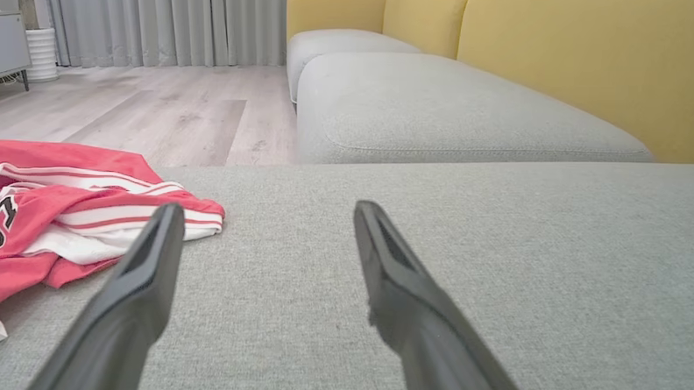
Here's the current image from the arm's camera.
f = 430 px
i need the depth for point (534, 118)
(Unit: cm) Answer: 78.9
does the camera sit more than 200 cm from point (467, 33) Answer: No
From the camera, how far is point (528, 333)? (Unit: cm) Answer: 25.7
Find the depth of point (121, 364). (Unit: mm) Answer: 65
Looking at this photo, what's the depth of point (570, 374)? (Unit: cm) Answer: 23.6
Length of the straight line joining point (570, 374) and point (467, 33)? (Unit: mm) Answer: 1596
